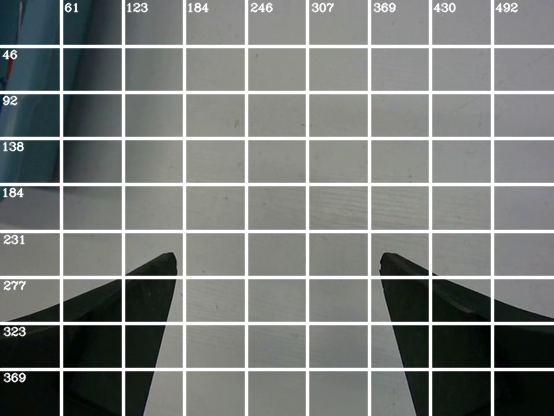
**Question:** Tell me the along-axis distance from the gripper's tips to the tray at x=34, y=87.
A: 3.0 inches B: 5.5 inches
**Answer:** B

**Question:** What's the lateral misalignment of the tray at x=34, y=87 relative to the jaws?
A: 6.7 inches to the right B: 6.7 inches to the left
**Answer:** B

